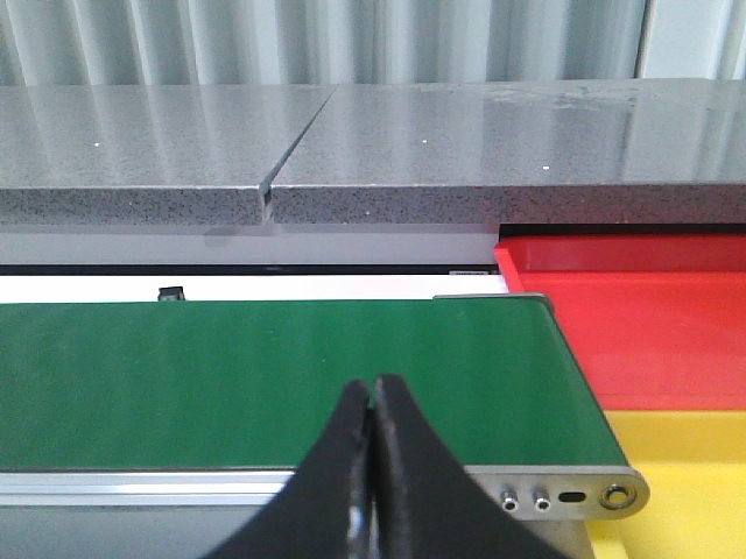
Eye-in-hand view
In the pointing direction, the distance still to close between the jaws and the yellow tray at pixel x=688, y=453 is 7 inches.
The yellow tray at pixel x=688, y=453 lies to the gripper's right.
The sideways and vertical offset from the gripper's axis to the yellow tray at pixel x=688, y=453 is 7 inches to the right and 6 inches down.
